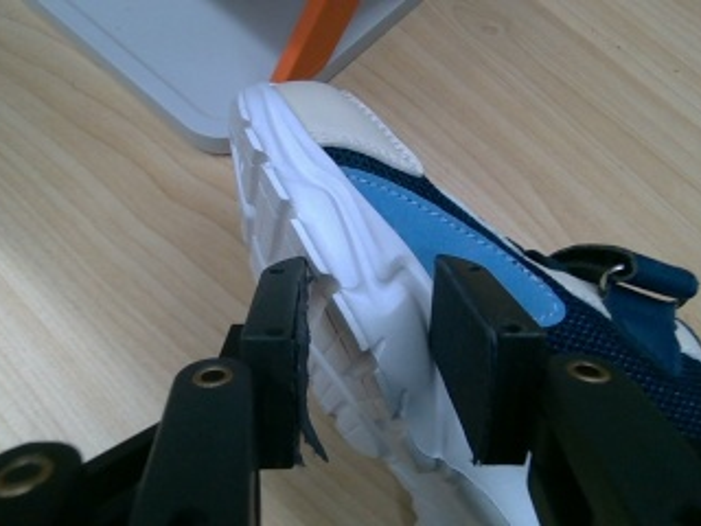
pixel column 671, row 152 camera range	26.0 centimeters
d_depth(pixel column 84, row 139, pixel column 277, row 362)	13.4 centimeters
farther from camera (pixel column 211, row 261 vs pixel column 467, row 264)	pixel column 211, row 261
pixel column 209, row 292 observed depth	19.3 centimeters
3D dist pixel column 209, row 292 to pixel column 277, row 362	13.1 centimeters
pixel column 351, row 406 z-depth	12.4 centimeters
